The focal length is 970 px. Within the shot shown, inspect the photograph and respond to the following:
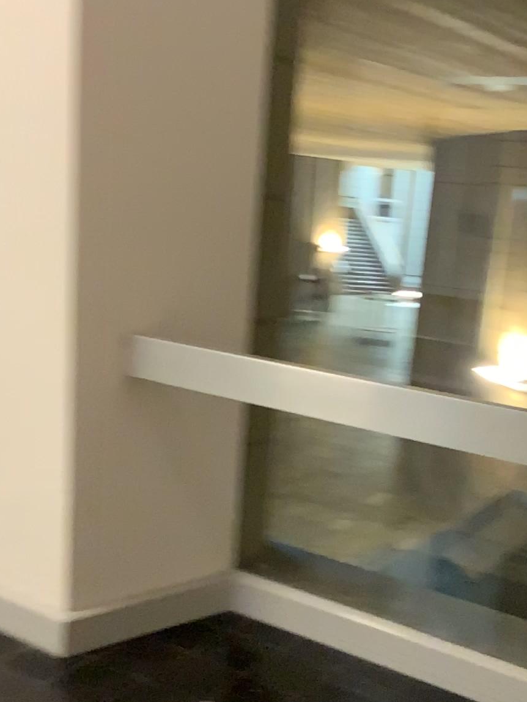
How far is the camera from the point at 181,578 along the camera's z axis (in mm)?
3122

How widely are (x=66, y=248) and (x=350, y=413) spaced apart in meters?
0.91

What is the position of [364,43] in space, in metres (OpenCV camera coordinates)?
(0.48, -1.43, 4.67)

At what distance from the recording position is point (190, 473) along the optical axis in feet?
10.1

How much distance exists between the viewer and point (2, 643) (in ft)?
9.58

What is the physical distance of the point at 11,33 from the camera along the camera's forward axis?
107 inches

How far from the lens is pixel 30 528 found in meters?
2.91

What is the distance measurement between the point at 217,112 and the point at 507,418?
1304mm

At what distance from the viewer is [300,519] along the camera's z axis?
354 cm

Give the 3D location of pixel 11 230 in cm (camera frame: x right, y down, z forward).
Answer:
(-70, -33, 281)

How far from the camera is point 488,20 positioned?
13.4 feet

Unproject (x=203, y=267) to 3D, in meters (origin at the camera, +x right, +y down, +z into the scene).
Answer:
(-0.18, -0.25, 2.98)

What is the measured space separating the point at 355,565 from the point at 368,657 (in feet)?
1.52

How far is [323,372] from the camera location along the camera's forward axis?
8.28 feet

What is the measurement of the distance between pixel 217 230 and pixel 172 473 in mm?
760

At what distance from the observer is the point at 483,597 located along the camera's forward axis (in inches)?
124

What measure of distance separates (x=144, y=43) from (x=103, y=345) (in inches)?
32.6
